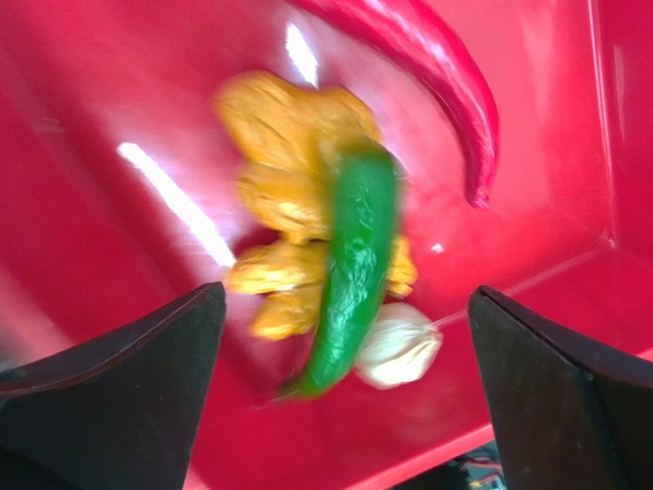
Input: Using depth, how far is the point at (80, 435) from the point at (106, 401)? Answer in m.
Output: about 0.008 m
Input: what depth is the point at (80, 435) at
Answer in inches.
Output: about 2.9 in
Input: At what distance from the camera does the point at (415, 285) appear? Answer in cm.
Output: about 26.4 cm
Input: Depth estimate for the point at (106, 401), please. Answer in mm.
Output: about 81 mm
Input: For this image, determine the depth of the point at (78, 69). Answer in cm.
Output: about 19.0 cm
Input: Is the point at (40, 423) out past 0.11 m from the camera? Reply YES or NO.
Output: NO
